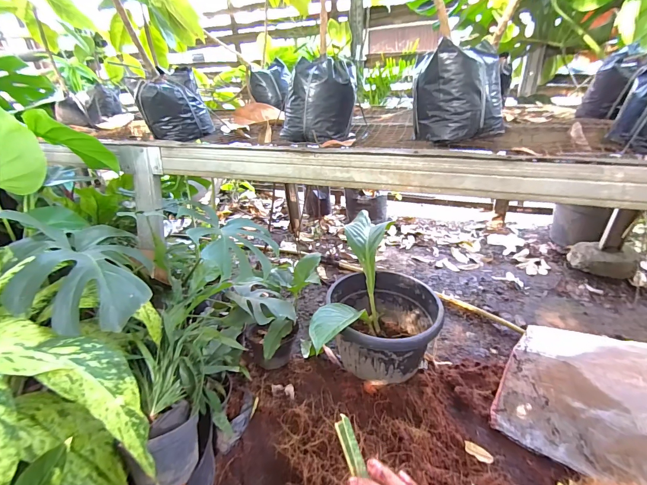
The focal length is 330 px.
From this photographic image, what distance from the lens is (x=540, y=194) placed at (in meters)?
0.65

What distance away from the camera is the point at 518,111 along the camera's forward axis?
122.3 centimetres

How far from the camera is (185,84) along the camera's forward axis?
90.9cm

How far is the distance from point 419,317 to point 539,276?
30.68 inches

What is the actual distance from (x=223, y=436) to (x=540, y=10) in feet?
6.35

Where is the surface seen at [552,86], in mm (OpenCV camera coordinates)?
(1069, -736, 1602)

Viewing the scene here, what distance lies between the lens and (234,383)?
3.356ft

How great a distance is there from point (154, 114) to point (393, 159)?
2.206 ft

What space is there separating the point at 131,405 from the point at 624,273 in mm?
1807

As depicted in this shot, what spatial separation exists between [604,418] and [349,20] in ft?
6.10

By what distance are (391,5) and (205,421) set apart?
6.071 feet

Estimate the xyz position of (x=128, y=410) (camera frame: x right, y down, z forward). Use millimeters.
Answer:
(-319, 273, 542)

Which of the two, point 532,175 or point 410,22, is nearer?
point 532,175

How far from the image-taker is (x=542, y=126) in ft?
3.00

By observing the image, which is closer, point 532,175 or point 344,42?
point 532,175

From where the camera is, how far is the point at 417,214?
82.78 inches

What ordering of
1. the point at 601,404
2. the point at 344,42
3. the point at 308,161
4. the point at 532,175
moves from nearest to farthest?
the point at 532,175
the point at 308,161
the point at 601,404
the point at 344,42

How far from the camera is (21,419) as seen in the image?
0.52 meters

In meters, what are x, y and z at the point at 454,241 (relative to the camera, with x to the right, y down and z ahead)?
(0.689, -0.009, 1.816)

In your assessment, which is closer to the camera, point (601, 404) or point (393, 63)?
point (601, 404)

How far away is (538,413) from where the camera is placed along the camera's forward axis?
3.044ft

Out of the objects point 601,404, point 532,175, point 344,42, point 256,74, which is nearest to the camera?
point 532,175

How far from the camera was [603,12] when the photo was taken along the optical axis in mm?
1362
